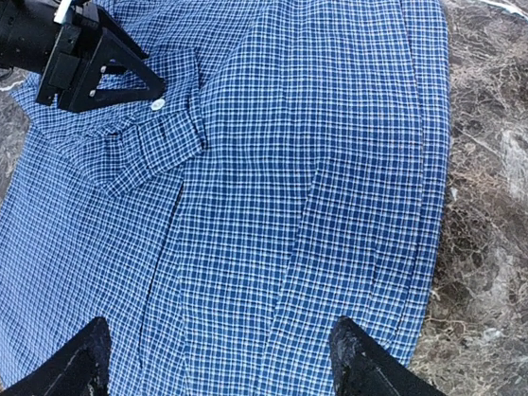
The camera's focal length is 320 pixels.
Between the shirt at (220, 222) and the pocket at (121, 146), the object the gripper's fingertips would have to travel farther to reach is the pocket.
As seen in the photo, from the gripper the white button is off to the left.
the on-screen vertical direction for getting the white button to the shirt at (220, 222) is down
